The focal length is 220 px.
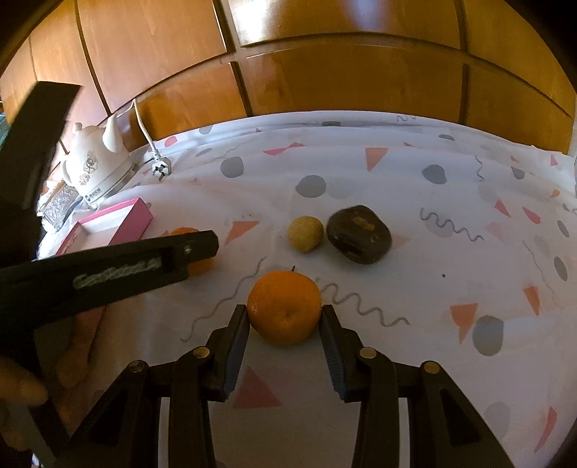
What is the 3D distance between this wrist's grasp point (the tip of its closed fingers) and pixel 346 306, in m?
0.037

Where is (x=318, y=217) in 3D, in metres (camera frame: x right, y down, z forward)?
(0.029, -0.029, 0.186)

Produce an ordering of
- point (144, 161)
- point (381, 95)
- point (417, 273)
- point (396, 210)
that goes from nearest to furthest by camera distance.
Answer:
point (417, 273)
point (396, 210)
point (381, 95)
point (144, 161)

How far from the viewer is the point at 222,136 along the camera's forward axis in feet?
1.135

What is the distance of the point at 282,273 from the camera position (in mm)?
118

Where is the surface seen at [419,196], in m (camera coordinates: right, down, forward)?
(0.130, -0.052, 0.179)

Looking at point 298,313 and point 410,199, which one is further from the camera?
point 410,199

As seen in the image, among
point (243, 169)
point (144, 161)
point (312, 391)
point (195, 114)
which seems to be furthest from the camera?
point (144, 161)

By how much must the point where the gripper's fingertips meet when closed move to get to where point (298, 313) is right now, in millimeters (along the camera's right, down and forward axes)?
(6, -7, -26)

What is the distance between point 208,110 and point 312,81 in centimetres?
20.3

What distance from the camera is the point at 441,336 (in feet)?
0.333

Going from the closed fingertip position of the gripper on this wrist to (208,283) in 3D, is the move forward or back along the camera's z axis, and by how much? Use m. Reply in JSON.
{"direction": "forward", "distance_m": 0.028}

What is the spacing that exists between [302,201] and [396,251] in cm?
9.7

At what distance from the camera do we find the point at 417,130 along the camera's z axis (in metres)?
0.256

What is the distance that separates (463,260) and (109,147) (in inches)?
22.00

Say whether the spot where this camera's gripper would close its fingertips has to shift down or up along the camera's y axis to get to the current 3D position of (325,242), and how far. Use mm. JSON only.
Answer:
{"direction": "up", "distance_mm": 43}

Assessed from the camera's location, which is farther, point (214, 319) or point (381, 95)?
point (381, 95)

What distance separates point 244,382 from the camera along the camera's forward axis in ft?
0.355

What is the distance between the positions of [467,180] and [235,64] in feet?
1.274

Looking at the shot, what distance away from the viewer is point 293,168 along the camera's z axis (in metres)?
0.228

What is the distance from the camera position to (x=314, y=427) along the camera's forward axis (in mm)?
86

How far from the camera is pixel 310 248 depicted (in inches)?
6.21

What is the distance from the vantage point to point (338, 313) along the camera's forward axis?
0.422ft

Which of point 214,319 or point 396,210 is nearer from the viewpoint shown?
point 214,319

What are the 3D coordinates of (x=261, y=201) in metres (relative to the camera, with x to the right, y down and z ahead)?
(-0.022, -0.048, 0.212)

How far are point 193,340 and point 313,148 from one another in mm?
211

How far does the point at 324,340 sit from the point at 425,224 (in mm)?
133
